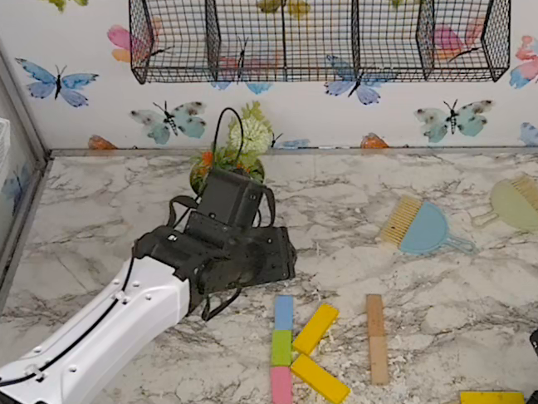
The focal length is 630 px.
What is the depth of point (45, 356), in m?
0.480
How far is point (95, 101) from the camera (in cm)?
118.3
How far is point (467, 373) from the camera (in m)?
0.941
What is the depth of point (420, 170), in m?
1.217
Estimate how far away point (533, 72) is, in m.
1.143
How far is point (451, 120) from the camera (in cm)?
122.5
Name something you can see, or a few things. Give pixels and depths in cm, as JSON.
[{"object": "pink block", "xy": [281, 380], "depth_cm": 93.1}]
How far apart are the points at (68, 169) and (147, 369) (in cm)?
47.2
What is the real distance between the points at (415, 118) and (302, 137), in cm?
22.7
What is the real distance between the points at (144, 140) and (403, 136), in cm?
52.0
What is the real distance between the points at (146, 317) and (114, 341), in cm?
4.0
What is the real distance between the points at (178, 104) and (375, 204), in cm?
42.3
